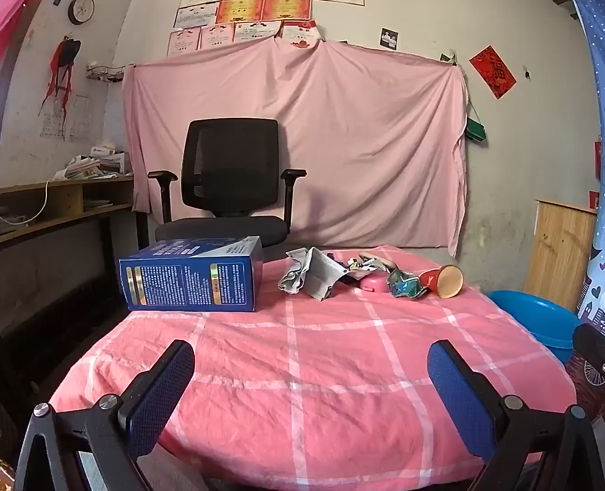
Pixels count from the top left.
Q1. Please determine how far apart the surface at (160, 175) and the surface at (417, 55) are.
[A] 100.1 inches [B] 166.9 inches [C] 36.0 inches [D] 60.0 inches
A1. D

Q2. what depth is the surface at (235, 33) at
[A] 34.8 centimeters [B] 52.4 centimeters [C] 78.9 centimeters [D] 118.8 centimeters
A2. D

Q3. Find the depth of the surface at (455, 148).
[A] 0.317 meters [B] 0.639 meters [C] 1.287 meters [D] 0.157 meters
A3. C

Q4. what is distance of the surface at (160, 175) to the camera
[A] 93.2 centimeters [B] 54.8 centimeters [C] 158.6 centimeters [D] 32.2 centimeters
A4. A

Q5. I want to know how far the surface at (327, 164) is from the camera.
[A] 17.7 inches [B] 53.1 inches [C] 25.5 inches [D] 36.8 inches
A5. B

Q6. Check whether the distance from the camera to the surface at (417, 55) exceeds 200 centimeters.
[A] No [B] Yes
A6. A

